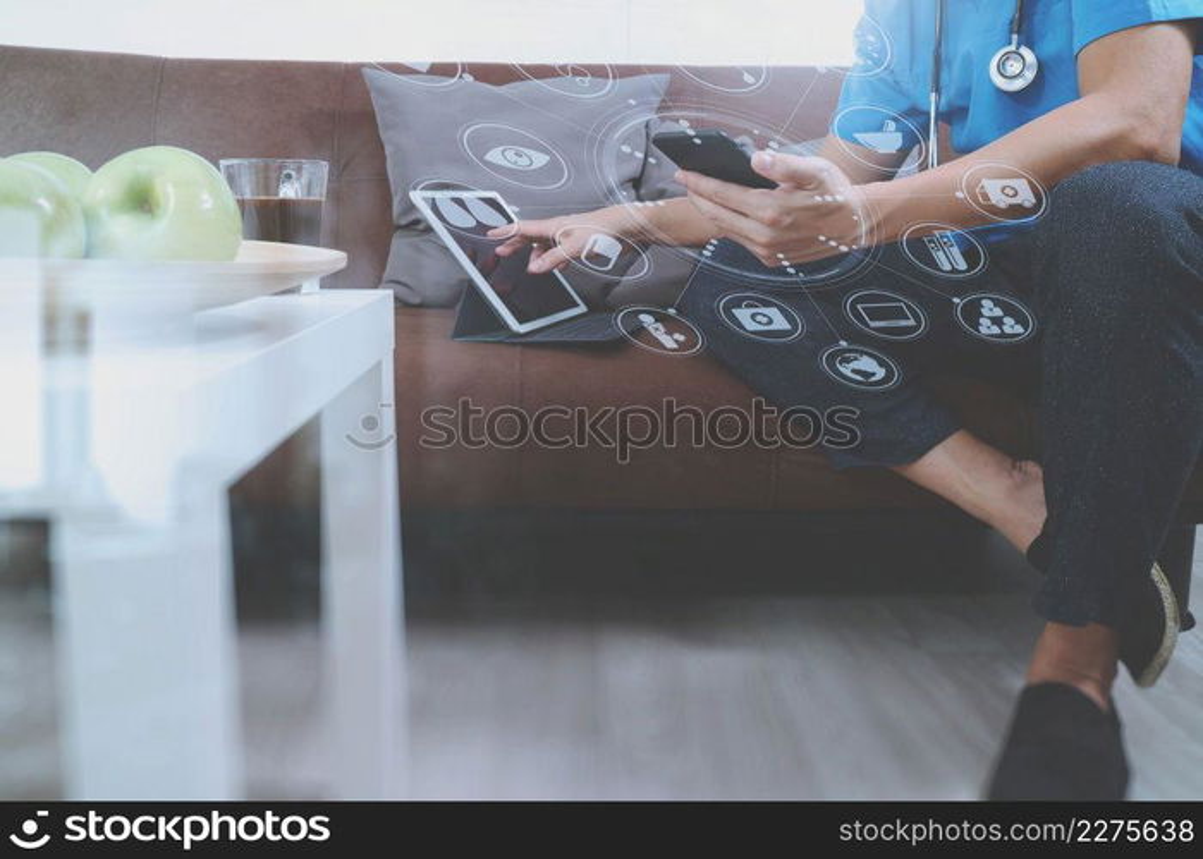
<question>Check: the spot at pixel (703, 47) nearer than 4.6 meters to camera?</question>
<answer>Yes</answer>
<question>Measure how far the spot at pixel (702, 344) and the digital tablet at pixel (494, 268) are from each other. A rough figure will do.</question>
<answer>0.3 meters</answer>
<question>Which of the digital tablet and the spot at pixel (184, 729) is at the front, depth-wise?</question>
<answer>The spot at pixel (184, 729)</answer>
<question>Work out how far the gray throw pillow is from the camera's viewpoint. A rough figure will do.</question>
<answer>2.1 meters</answer>
<question>Length of the straight line joining the gray throw pillow at pixel (511, 165) and the spot at pixel (184, 729)? A rough figure will do.</question>
<answer>1.2 meters</answer>
<question>Give me the range from the camera to the spot at pixel (702, 344). A rough figure will do.</question>
<answer>2.0 meters</answer>
<question>How much distance separates the camera from the spot at pixel (282, 189)? A rough figure will do.</question>
<answer>1.7 meters</answer>
